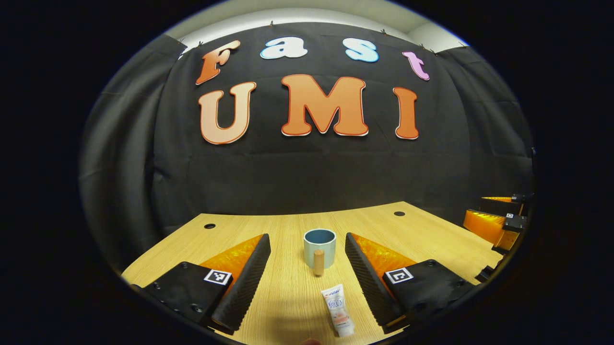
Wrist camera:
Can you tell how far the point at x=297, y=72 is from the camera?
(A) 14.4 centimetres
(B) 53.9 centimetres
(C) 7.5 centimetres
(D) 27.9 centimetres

B

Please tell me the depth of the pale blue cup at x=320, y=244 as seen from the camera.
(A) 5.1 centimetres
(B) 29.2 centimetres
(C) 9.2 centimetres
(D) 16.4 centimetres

B

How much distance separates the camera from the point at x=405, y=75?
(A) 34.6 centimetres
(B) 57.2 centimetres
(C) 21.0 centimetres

B

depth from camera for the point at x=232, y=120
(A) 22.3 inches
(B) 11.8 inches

A

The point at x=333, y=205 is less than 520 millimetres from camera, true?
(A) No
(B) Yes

A

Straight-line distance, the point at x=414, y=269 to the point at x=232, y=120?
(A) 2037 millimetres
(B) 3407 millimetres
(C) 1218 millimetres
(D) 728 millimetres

D

